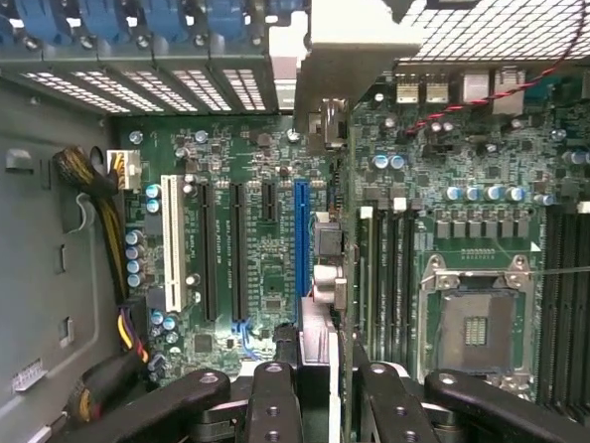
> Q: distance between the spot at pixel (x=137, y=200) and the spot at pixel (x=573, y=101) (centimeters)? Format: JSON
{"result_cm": 27.9}
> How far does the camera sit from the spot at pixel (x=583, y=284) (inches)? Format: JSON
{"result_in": 10.1}
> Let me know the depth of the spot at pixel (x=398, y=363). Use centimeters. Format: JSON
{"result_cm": 25.8}
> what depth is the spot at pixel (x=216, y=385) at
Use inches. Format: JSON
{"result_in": 3.9}
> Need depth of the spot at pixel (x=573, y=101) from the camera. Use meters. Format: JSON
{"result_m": 0.237}
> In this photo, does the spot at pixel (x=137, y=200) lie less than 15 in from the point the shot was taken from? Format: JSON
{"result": true}
